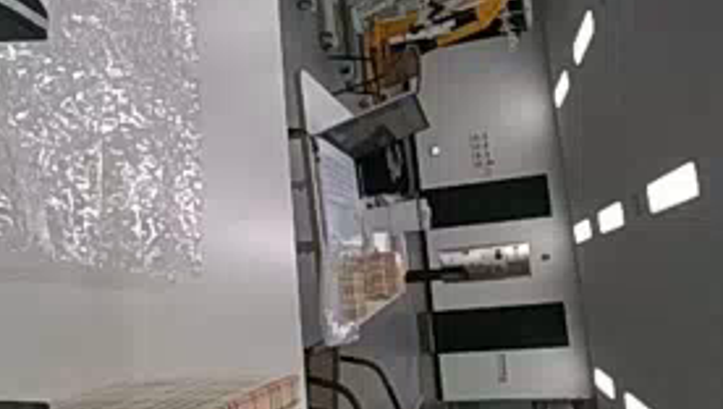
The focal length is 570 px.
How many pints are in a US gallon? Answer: 8 pints
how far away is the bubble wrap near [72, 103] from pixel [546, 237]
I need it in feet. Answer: roughly 31.6 ft
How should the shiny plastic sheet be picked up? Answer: Pinch it gently by an edge and lift slowly so it doesn't tear or slip.
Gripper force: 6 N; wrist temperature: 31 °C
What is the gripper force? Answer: 6 N
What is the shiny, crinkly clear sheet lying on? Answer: a white tabletop
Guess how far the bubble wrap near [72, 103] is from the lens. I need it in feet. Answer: Estimated at 0.9 ft.
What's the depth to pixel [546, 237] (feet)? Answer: It's roughly 30.8 ft from the lens.
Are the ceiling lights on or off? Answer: on
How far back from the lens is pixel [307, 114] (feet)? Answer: That's 4.1 ft.
